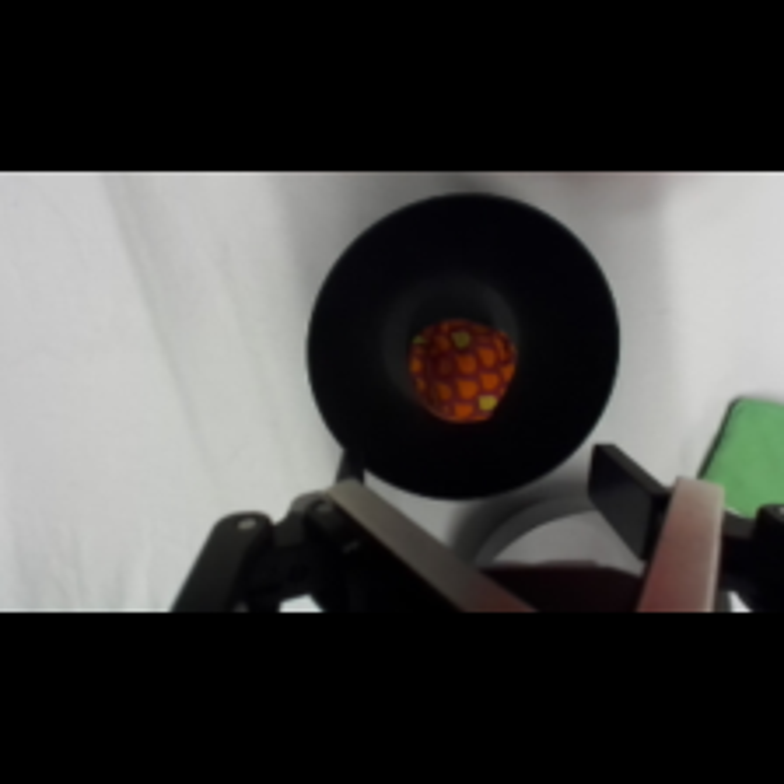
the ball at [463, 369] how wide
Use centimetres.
It measures about 6.9 cm.
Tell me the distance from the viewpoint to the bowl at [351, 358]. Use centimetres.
Close to 27.9 cm.
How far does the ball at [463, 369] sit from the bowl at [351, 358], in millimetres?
It's about 75 mm.
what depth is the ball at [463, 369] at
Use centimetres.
About 28.2 cm from the camera.
